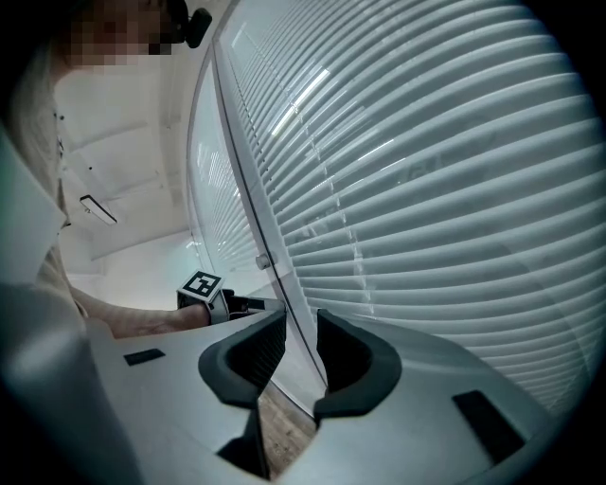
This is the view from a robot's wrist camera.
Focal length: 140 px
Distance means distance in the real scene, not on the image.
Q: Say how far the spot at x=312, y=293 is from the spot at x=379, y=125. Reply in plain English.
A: From the spot at x=312, y=293 to the spot at x=379, y=125 it is 28 cm.
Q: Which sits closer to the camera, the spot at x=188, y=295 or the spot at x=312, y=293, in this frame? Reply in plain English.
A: Between the spot at x=188, y=295 and the spot at x=312, y=293, the one more in the foreground is the spot at x=188, y=295.
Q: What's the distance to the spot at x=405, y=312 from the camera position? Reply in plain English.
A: The spot at x=405, y=312 is at a depth of 15 cm.
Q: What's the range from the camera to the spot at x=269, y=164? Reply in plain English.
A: From where the picture was taken, the spot at x=269, y=164 is about 26 cm away.
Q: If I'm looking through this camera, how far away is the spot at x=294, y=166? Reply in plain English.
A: In camera coordinates, the spot at x=294, y=166 has a depth of 22 cm.
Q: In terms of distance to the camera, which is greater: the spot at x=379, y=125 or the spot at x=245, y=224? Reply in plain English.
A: Seen from the camera, of the spot at x=379, y=125 and the spot at x=245, y=224 the further one is the spot at x=245, y=224.
